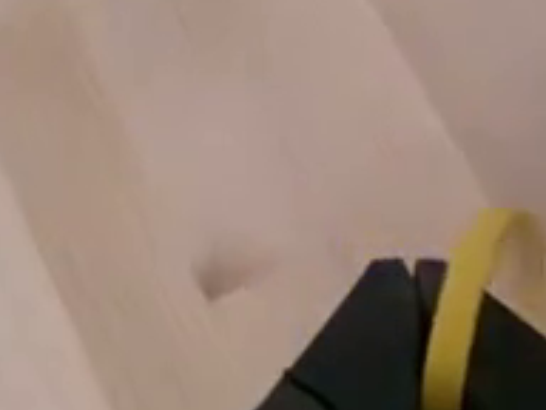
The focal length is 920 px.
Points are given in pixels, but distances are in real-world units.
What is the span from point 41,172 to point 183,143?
2.14 inches

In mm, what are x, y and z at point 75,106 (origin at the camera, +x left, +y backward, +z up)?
(69, -330, 35)

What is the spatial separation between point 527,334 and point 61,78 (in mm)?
274

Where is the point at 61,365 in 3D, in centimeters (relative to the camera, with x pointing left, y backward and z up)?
(7.1, -32.1, -5.4)

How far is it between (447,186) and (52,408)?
0.498ft

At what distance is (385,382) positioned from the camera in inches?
2.91

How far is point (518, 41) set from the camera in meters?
0.283

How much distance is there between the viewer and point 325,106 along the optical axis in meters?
0.301

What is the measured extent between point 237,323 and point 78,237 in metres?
0.065

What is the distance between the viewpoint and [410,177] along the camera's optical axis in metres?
0.290

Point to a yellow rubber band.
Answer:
(484, 271)

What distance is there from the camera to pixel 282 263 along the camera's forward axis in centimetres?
30.0

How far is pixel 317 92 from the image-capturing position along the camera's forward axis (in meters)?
0.303

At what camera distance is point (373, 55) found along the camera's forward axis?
29.8 centimetres

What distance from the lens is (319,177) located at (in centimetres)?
29.9
